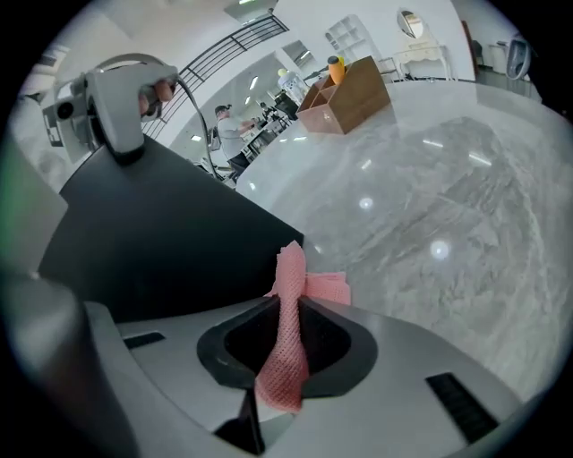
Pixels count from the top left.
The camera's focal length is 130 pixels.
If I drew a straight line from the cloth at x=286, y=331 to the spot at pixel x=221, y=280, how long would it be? Around 6.6 centimeters
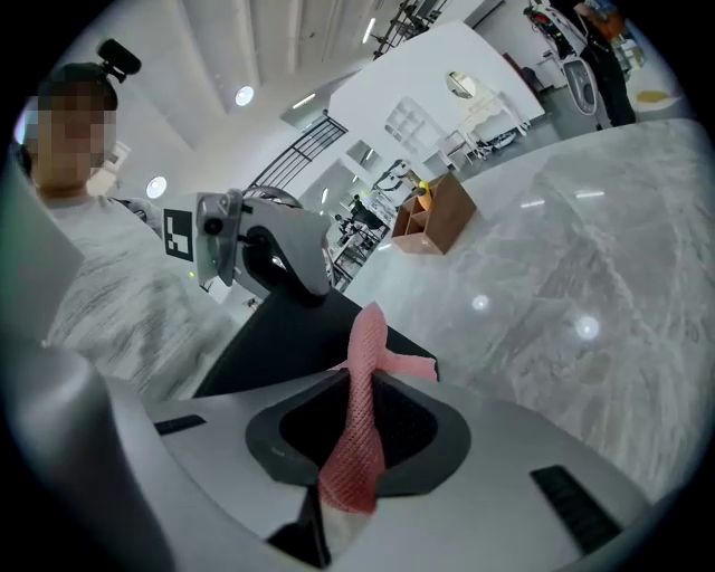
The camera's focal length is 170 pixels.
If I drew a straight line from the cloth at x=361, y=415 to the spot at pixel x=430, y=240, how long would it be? Around 34.3 centimeters
